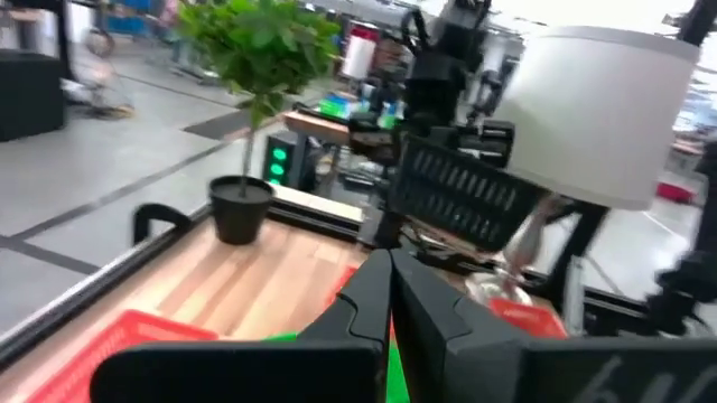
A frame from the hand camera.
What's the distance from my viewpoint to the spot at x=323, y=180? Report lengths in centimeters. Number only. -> 292.7
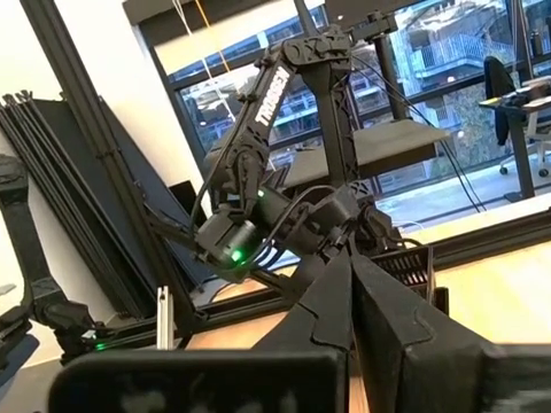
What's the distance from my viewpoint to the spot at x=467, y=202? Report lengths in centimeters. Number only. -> 293.3
